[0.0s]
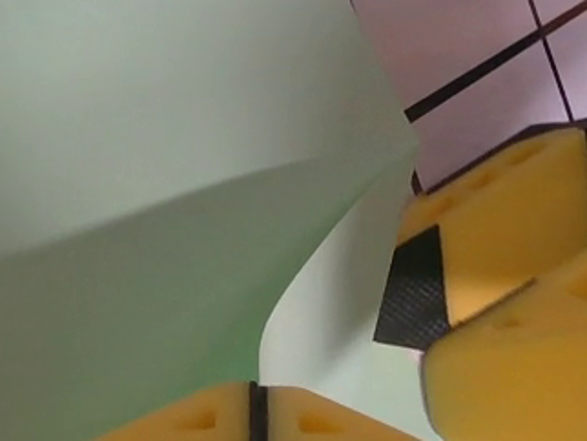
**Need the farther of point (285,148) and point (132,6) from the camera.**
Point (285,148)

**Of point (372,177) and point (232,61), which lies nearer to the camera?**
Point (232,61)

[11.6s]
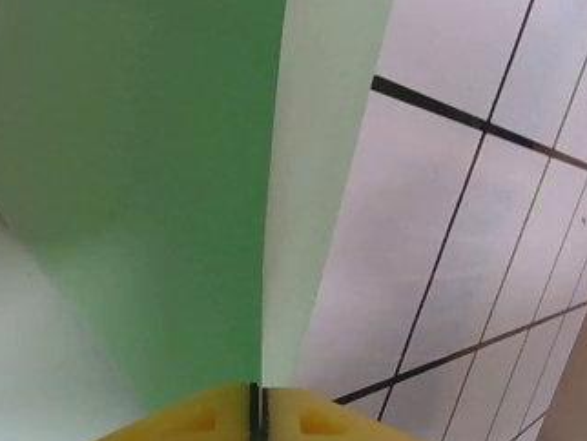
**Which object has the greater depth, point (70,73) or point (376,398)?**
Point (376,398)

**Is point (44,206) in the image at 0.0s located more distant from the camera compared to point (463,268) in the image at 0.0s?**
No

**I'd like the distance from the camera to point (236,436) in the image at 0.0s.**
Around 7.8 centimeters

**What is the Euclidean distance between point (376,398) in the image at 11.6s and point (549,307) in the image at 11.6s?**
Around 24.7 centimeters

